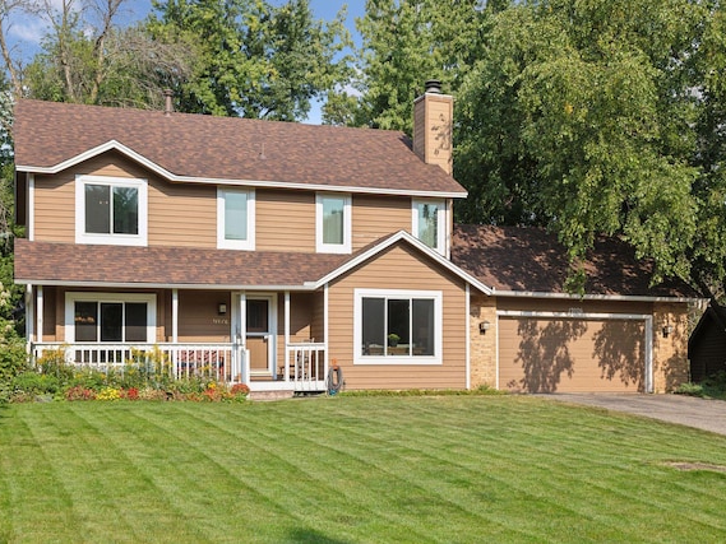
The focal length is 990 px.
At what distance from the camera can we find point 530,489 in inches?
436

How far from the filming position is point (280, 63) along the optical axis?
4401 cm

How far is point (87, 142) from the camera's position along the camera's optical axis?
24.0 m

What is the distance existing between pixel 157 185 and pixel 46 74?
58.6 feet

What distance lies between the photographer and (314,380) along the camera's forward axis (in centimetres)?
2244

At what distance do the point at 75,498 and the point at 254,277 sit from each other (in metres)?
13.0

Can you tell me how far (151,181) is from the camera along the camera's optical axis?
2330cm

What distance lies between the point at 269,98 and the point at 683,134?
23.3 m

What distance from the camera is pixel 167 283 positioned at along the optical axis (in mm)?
21470

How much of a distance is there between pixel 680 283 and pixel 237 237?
12.1 metres

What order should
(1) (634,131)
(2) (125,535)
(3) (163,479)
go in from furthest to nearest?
(1) (634,131) → (3) (163,479) → (2) (125,535)

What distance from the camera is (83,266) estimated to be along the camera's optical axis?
2141 centimetres

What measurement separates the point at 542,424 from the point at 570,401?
180 inches

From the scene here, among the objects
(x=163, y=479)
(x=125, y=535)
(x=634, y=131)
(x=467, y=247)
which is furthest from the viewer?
(x=467, y=247)

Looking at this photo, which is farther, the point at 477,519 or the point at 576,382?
the point at 576,382

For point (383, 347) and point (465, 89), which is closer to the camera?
point (383, 347)

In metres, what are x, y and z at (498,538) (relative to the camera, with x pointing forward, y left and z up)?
(9.05, -1.24, -2.44)

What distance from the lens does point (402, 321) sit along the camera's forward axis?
76.0ft

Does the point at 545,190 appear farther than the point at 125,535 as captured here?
Yes

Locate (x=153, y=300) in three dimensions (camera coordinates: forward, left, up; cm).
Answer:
(2281, 486, -65)

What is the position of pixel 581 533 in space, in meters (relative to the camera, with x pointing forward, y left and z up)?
(9.37, -2.07, -2.48)

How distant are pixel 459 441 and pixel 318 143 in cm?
1449

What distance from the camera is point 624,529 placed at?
9.57 m
